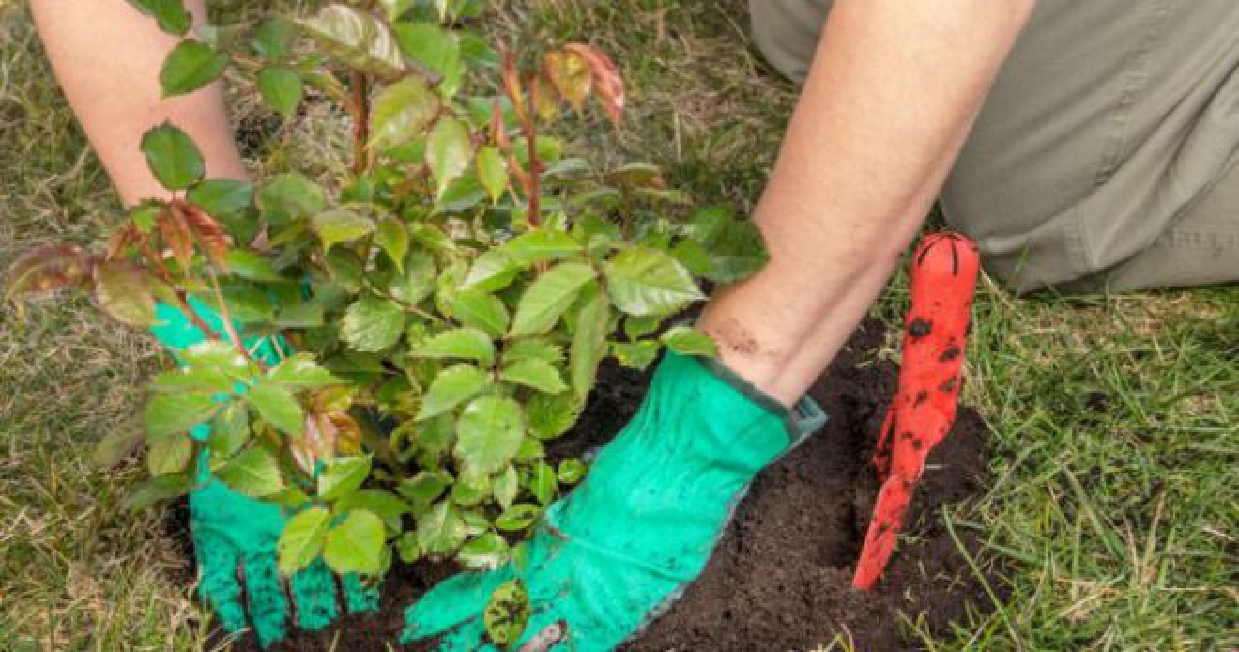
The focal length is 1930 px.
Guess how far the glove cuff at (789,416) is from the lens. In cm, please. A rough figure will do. 129 cm
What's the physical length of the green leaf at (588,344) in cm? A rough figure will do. 6 cm
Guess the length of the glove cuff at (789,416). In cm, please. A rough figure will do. 12 cm
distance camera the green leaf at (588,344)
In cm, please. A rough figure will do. 112 cm
